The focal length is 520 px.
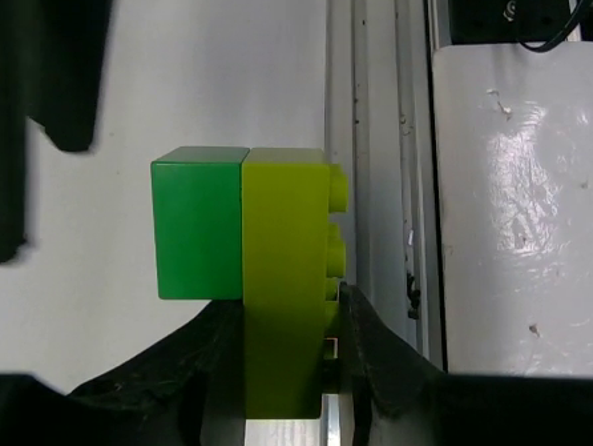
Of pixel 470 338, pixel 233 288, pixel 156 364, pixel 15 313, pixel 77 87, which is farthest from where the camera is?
pixel 15 313

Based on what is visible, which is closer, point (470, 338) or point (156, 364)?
point (156, 364)

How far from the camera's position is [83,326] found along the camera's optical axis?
0.305 m

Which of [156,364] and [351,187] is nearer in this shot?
[156,364]

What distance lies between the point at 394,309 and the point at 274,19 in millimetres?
201

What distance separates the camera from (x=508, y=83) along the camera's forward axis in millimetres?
306

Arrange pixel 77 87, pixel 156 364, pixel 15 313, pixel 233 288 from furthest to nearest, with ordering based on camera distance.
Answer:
pixel 15 313, pixel 77 87, pixel 233 288, pixel 156 364

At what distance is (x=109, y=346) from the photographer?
300 millimetres

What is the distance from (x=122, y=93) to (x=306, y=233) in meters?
0.265

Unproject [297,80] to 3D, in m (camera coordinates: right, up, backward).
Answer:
(0.001, 0.089, -0.331)

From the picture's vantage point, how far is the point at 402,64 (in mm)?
347

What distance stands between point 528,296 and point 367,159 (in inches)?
4.90

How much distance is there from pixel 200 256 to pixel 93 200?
0.231 meters

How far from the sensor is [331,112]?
32.8 centimetres

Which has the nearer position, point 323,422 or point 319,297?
point 319,297

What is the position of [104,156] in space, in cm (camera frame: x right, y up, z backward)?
(-12.0, 4.1, -33.3)

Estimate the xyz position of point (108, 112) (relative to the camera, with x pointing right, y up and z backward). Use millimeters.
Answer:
(-121, 71, -341)

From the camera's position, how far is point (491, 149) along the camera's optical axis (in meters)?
0.297

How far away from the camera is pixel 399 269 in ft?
1.002

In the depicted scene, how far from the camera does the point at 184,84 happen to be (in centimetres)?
34.0

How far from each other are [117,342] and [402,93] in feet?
0.762

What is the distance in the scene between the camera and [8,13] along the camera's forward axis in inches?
3.32

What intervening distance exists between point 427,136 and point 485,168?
0.152 ft
